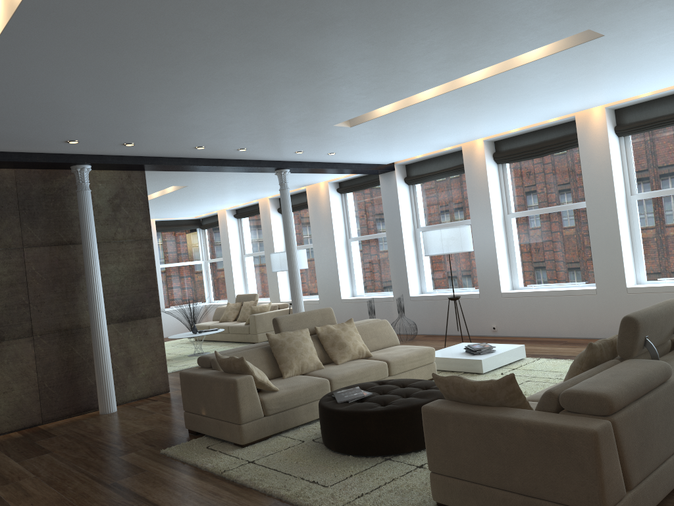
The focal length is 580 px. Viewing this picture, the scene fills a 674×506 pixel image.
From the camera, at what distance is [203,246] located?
1602cm

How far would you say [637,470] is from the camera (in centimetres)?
281

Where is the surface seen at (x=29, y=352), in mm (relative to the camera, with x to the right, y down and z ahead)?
(-3441, 1110, 6540)

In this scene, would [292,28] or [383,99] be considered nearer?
[292,28]

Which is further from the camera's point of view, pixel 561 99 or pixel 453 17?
pixel 561 99

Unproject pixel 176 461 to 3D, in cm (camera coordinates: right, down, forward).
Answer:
(-129, 167, 469)

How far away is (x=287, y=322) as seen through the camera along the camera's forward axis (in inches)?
238

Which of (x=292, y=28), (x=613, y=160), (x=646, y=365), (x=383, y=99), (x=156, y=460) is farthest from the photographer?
(x=613, y=160)

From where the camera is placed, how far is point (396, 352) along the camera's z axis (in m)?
6.32

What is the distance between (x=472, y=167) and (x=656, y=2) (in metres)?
4.95

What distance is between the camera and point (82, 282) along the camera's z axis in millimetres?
6979

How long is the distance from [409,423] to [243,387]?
4.71ft

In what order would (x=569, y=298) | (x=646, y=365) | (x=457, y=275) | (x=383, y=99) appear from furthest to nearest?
(x=457, y=275) > (x=569, y=298) > (x=383, y=99) > (x=646, y=365)

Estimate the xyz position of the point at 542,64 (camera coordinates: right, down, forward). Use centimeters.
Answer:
(186, -170, 529)

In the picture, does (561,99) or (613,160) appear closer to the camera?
(561,99)

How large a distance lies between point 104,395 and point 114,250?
5.76ft

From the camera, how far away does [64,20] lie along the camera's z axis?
3.33 meters

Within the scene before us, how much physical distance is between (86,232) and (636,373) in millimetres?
5893

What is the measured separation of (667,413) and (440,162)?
281 inches

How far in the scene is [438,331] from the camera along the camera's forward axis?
9.80m

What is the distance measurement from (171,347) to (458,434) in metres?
10.2

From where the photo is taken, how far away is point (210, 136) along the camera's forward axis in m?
6.56

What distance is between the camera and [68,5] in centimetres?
316
